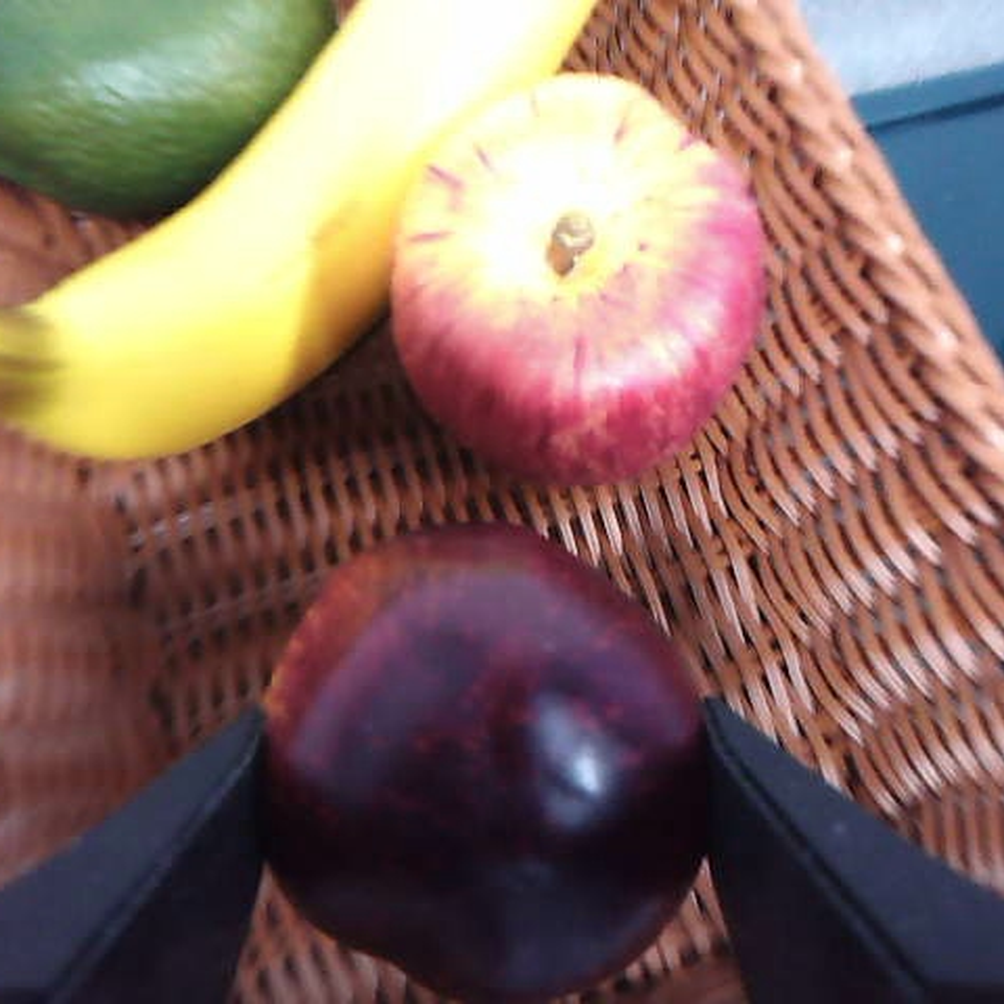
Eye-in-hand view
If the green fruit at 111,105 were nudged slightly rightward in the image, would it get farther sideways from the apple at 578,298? no
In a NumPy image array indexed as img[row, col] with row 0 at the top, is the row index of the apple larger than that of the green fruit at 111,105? yes
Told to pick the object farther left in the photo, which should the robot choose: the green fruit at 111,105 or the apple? the green fruit
